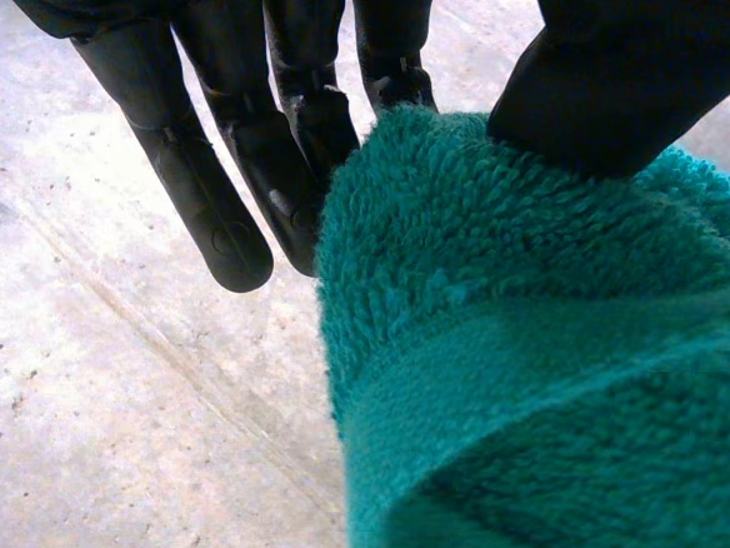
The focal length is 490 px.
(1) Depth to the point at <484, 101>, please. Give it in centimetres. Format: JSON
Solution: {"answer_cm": 116.4}
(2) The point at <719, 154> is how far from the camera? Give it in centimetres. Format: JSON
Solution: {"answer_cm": 133.1}
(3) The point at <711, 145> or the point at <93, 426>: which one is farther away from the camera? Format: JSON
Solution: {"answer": "point at <711, 145>"}
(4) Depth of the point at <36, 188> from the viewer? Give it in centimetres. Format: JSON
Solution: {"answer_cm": 78.5}
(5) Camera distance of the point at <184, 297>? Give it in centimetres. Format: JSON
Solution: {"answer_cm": 74.5}
